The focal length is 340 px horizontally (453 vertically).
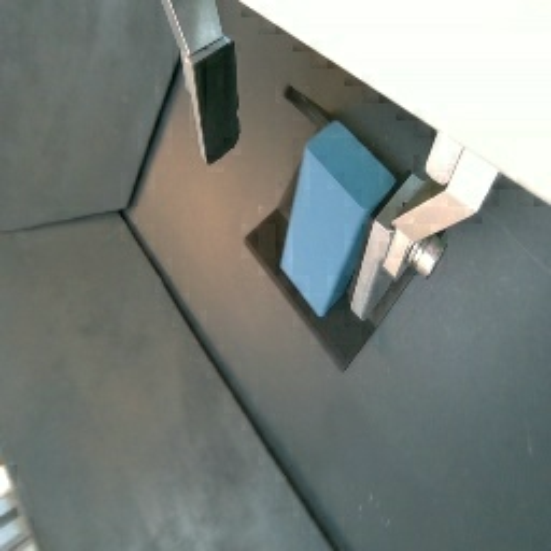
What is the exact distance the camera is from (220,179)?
1.149 feet

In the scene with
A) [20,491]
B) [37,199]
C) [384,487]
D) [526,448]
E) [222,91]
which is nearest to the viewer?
[222,91]

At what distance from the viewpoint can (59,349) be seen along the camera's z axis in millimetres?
371

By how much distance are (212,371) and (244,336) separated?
0.157 ft

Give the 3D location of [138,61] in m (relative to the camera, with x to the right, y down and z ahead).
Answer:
(-0.138, -0.170, 0.352)

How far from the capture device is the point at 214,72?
13.9cm

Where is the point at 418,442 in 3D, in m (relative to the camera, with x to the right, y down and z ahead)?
(0.122, 0.102, 0.272)

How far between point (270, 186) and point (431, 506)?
0.816 ft

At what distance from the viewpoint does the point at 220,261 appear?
0.36 m

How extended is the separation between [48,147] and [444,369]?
1.452 feet

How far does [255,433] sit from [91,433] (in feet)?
0.55

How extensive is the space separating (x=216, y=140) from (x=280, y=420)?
0.803 feet

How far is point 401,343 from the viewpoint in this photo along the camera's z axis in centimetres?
27.2

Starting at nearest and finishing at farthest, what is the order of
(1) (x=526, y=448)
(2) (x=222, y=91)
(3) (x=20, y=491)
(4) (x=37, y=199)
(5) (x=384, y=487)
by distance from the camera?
1. (2) (x=222, y=91)
2. (1) (x=526, y=448)
3. (5) (x=384, y=487)
4. (3) (x=20, y=491)
5. (4) (x=37, y=199)

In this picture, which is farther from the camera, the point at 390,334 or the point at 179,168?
the point at 179,168

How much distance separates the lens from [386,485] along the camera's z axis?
28.9 cm

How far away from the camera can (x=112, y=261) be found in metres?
0.41

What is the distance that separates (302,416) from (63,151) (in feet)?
1.15

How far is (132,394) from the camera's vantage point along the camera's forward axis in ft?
1.16

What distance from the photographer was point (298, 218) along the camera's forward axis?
0.780 ft

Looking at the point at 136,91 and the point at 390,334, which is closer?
the point at 390,334

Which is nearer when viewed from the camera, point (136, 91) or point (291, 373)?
point (291, 373)

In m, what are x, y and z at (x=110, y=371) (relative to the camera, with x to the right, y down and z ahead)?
(-0.172, 0.078, 0.363)
